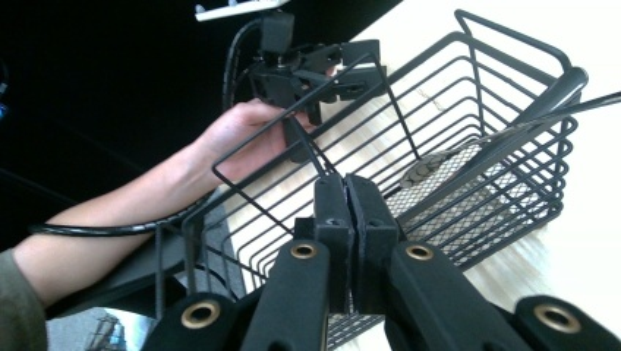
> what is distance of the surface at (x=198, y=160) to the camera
about 321 millimeters
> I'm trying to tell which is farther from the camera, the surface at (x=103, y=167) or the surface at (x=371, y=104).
the surface at (x=103, y=167)
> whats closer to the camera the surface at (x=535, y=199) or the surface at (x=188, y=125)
the surface at (x=535, y=199)
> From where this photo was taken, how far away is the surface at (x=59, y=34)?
about 849 millimeters
